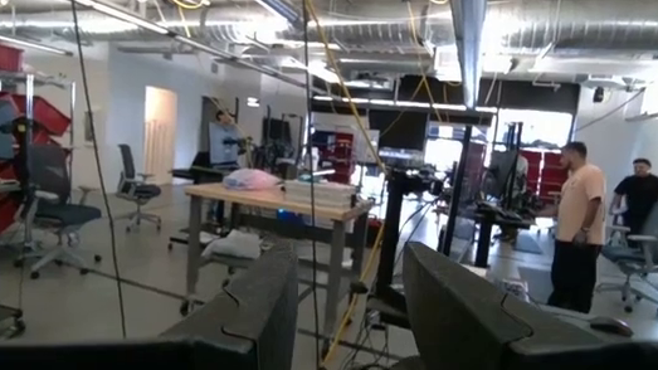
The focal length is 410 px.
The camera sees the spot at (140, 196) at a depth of 519.4 centimeters.
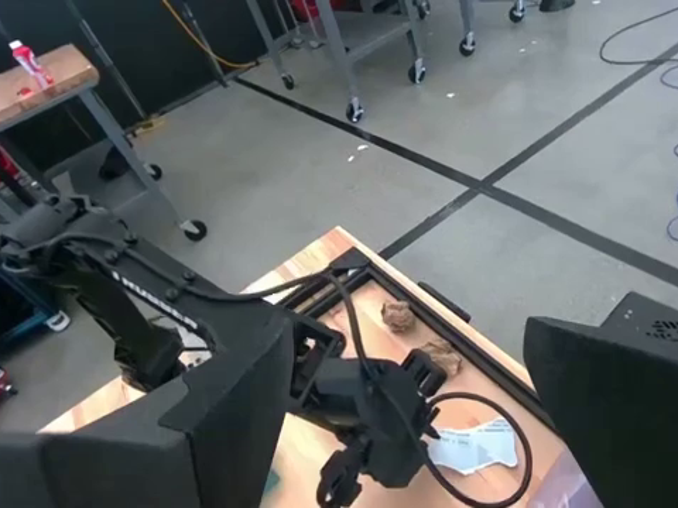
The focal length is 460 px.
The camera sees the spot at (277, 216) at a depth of 255.0 centimeters.
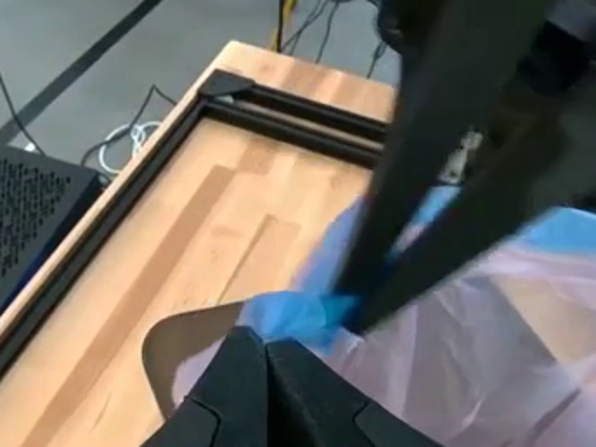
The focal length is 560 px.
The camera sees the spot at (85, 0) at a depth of 241.2 centimeters.
